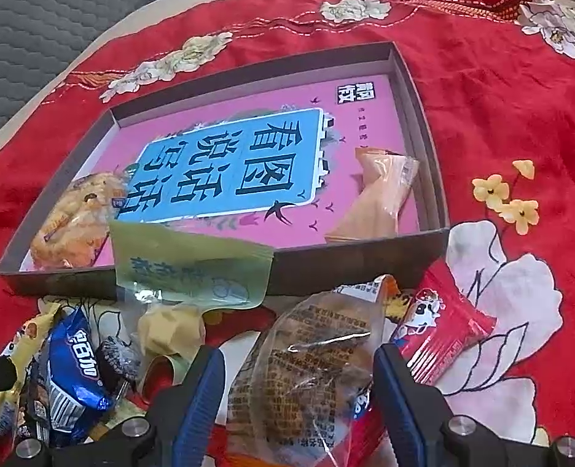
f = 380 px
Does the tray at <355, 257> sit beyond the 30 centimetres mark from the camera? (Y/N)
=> N
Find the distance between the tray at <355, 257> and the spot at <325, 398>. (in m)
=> About 0.064 metres
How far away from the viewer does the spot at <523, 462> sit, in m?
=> About 0.059 metres
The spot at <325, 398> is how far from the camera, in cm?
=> About 11.2 centimetres
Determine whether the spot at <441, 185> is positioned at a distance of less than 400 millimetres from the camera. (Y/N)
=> Y
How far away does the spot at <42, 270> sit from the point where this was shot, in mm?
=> About 222 millimetres
